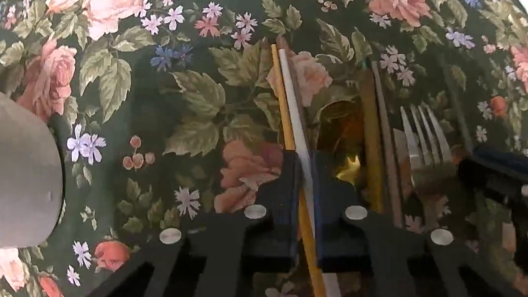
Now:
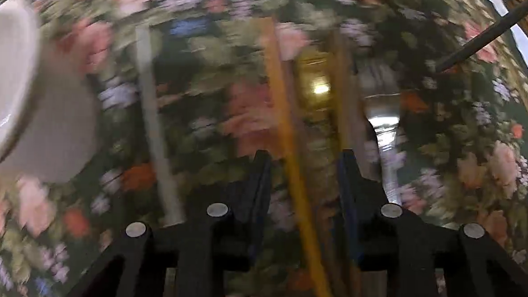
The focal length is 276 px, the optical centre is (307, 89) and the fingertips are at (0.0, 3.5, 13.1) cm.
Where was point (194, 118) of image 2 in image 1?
[178, 189]
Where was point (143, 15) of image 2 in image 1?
[115, 37]
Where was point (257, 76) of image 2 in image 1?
[261, 132]
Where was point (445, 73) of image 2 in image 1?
[497, 117]
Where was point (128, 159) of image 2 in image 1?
[98, 234]
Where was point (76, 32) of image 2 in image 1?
[44, 56]
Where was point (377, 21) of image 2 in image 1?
[419, 49]
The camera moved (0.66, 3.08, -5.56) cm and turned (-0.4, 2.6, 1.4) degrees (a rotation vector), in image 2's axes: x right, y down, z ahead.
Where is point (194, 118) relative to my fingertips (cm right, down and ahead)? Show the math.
In image 1: (178, 189)
Lens distortion: too large to triangulate
Depth by eye ≈ 17.2 cm
Right of the camera ≈ -7.5 cm
Down from the camera ≈ 1.9 cm
Offset = (right, down, depth) - fingertips = (-7.5, 1.9, 17.2) - (0.0, 3.5, 13.1) = (-7.5, -1.6, 4.1) cm
Between the fingers? no
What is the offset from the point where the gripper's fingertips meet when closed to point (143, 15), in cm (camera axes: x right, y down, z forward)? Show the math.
In image 1: (115, 37)
Lens distortion: too large to triangulate
Depth by eye ≈ 19.1 cm
Right of the camera ≈ -13.4 cm
Down from the camera ≈ -6.1 cm
Offset = (right, down, depth) - fingertips = (-13.4, -6.1, 19.1) - (0.0, 3.5, 13.1) = (-13.4, -9.6, 6.0) cm
Between the fingers? no
